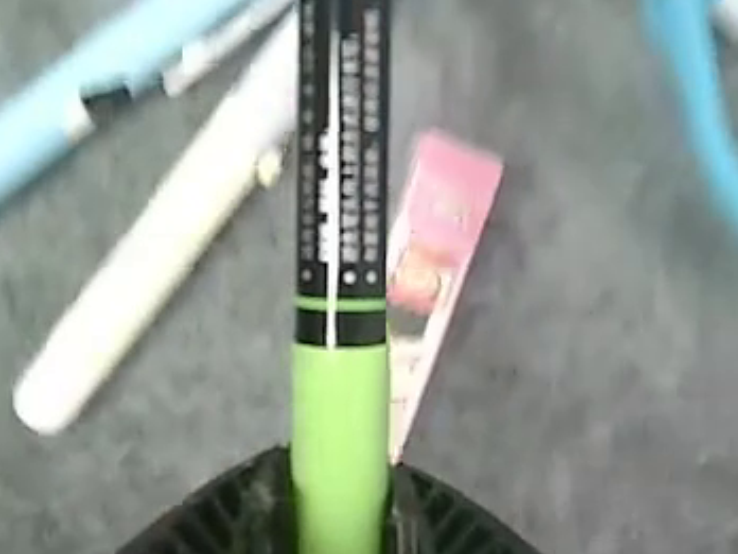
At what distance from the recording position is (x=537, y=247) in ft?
0.64

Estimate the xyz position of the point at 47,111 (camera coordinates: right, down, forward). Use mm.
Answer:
(-55, -28, 169)

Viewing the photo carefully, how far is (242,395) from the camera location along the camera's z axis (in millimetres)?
190

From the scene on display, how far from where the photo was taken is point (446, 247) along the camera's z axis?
177 millimetres

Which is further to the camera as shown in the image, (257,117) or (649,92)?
(649,92)

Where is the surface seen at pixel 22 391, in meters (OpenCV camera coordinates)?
(-0.063, 0.021, 0.177)

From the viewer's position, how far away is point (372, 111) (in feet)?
0.39

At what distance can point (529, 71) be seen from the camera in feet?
0.62

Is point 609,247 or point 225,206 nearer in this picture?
point 225,206

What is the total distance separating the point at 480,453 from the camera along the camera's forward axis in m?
0.20

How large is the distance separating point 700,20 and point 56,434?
0.15 meters

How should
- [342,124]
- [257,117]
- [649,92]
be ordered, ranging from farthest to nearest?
[649,92] → [257,117] → [342,124]

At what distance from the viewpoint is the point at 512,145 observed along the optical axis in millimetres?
191

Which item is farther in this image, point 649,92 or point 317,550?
point 649,92

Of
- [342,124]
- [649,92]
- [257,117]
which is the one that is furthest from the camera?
[649,92]

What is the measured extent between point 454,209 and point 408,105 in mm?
24

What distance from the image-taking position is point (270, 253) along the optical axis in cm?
18.7

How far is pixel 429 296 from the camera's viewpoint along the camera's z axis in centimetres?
17.8

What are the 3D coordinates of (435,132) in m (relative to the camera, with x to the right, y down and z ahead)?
(0.013, -0.028, 0.188)

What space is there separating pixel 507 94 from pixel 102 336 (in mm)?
90

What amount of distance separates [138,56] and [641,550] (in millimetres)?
147

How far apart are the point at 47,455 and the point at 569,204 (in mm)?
115

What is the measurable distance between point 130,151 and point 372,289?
0.251ft
